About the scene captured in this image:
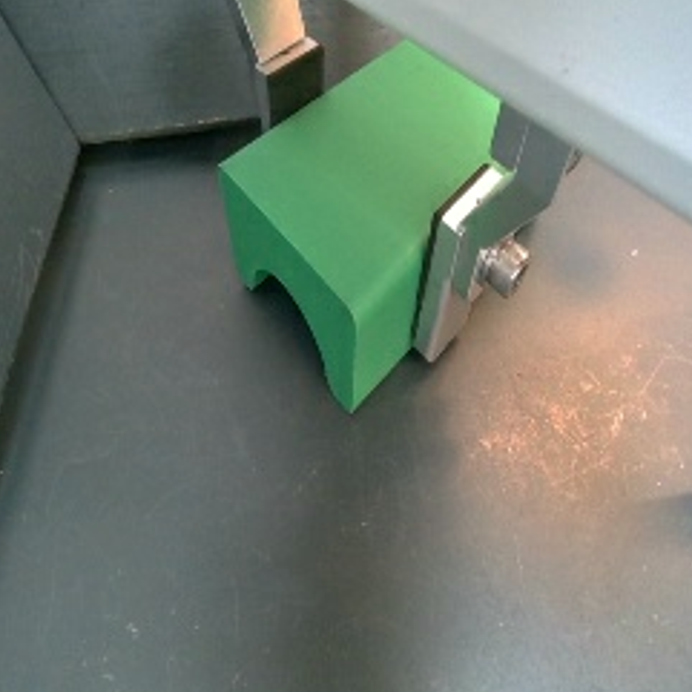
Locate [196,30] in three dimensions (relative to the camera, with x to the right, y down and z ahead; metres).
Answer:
(-0.061, -0.097, 0.181)

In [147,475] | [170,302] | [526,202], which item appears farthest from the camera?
[170,302]

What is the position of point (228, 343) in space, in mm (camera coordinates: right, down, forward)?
(-38, -1, 145)

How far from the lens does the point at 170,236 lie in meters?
0.169

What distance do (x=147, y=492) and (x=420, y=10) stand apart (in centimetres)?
10.9

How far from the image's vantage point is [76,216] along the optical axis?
17.4 centimetres

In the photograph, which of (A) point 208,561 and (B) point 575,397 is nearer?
(A) point 208,561

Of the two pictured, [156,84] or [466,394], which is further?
[156,84]

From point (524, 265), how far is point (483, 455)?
41mm

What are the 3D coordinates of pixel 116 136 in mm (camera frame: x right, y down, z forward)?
(-96, -66, 183)

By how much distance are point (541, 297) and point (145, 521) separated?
5.24 inches

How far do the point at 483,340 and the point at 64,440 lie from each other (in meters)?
0.129

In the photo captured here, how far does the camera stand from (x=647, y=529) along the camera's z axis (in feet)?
0.382

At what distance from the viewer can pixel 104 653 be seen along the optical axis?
10.3 cm

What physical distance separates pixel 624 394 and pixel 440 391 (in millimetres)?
54

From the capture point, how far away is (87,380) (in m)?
0.138

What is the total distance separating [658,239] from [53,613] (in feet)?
0.688

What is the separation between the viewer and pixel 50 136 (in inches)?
6.69

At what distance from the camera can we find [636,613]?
10.7 centimetres

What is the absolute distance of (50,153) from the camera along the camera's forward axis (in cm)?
16.7

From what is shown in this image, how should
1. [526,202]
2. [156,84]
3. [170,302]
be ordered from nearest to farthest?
[526,202]
[170,302]
[156,84]

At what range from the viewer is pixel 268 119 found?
0.476 feet

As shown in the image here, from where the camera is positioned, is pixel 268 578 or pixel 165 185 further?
pixel 165 185
